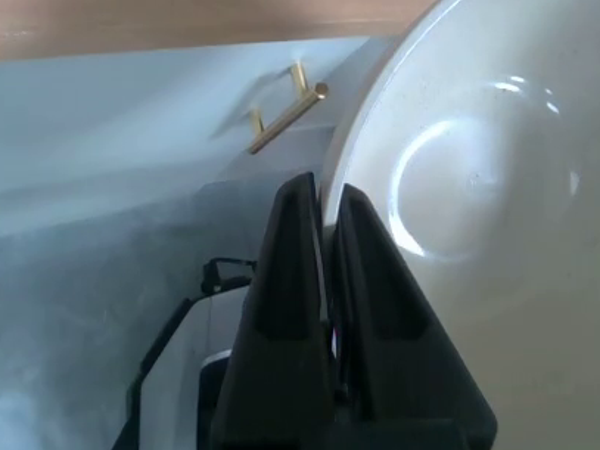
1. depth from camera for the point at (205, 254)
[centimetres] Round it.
97 centimetres
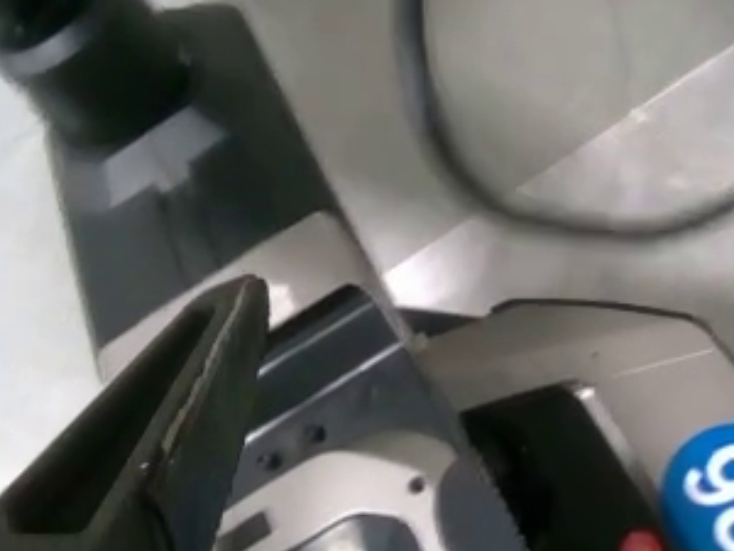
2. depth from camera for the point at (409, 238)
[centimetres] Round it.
95 centimetres
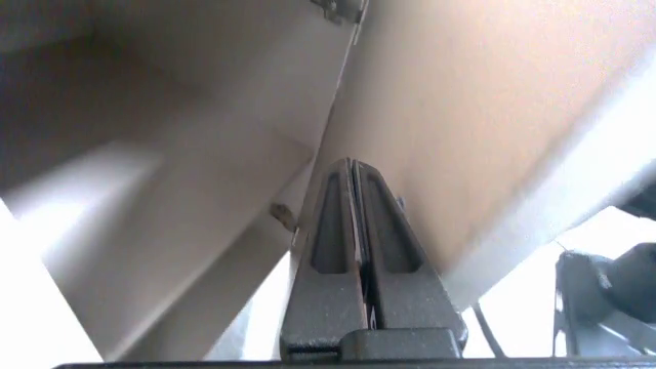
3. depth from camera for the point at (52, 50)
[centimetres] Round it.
54 centimetres
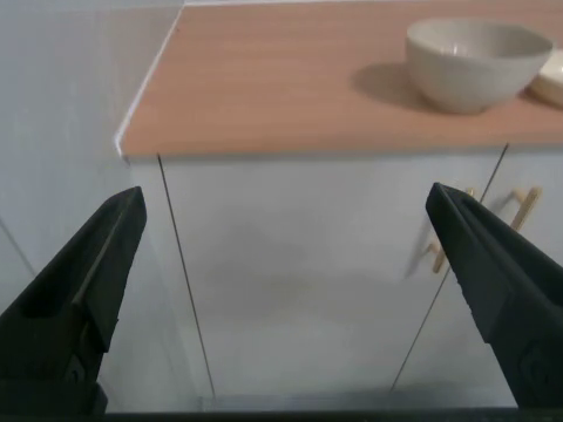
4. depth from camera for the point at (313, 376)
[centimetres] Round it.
87 centimetres
